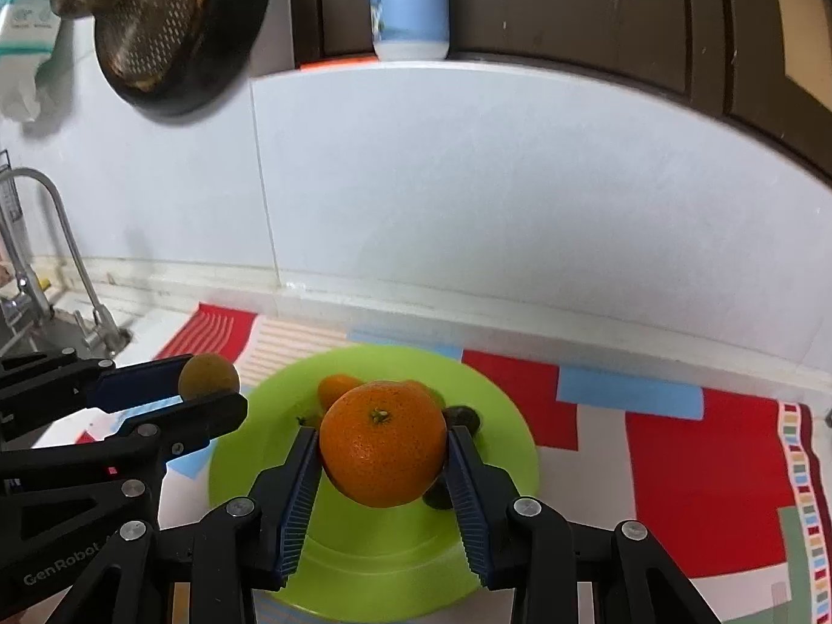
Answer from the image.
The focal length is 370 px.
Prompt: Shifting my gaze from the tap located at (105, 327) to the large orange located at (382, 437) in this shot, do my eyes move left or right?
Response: right

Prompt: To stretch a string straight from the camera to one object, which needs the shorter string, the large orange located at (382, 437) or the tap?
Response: the large orange

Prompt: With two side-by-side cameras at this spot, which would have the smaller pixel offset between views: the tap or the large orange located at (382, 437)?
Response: the tap

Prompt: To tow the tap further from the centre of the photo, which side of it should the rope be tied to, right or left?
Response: left

